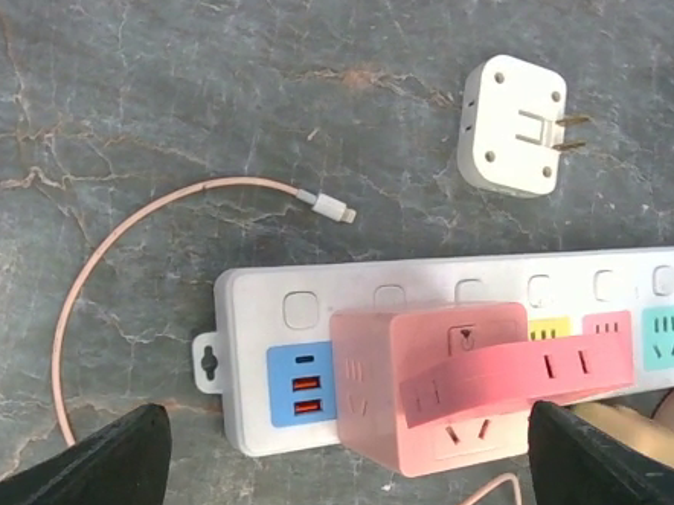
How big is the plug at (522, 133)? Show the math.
Real size ≈ 6.7 cm
Endpoints: (515, 194), (531, 64)
Apparent size = sqrt((531 - 515)^2 + (194 - 64)^2) = 131 px
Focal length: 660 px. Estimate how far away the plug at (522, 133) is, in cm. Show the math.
Depth = focal length * real size / apparent size = 660 * 6.7 / 131 = 33.8 cm
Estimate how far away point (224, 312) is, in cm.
27.0
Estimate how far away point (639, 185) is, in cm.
38.9
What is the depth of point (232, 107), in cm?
29.2
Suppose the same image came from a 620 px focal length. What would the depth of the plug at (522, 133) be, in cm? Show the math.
Depth = focal length * real size / apparent size = 620 * 6.7 / 131 = 31.7 cm
